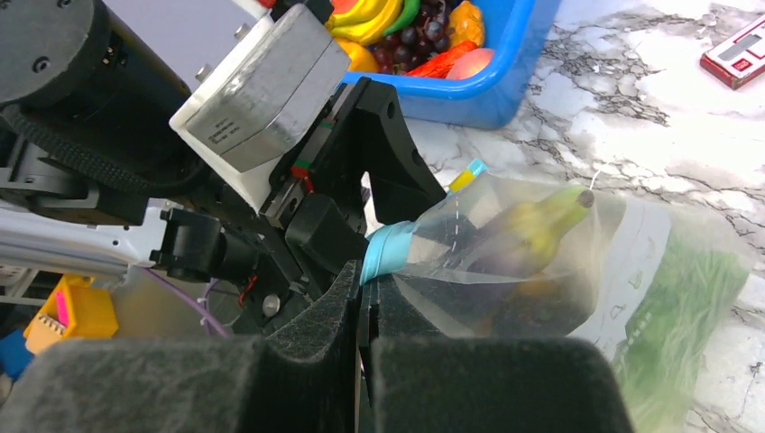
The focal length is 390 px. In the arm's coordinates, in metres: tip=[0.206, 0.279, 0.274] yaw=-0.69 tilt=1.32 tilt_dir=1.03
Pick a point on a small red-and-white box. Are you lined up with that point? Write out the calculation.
Small red-and-white box: at (734, 60)
Where the gripper would land, going straight down: (521, 332)
Gap right in the image ~ 0.206 m
Gap up in the image ~ 0.198 m
Image right, in the arm's axes = (cos(yaw), sin(yaw)) = (cos(-0.69), sin(-0.69)) = (0.771, -0.637)
Image up, in the arm's axes = (-sin(yaw), cos(yaw)) = (0.637, 0.771)
Move = gap right * image right + gap up * image up = 0.206 * (0.771, -0.637) + 0.198 * (0.637, 0.771) = (0.285, 0.021) m
Goal = tip + move = (0.206, 0.279) + (0.285, 0.021) = (0.491, 0.300) m
Distance to move = sqrt(0.285**2 + 0.021**2) = 0.286 m
Lined up (within 0.02 m)? 0.286 >= 0.02, so no
